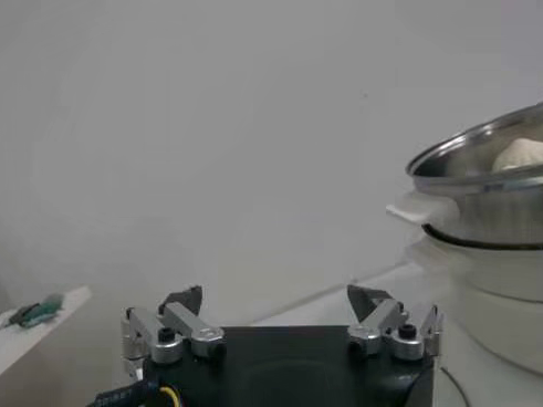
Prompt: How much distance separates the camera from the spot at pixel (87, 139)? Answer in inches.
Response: 25.7

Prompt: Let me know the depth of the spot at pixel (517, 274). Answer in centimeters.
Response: 33.4

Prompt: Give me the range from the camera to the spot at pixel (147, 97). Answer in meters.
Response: 0.645

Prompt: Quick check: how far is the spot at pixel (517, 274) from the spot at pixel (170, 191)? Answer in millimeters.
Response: 538

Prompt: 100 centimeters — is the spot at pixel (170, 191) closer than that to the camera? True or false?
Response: true

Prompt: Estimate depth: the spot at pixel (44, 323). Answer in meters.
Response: 0.466

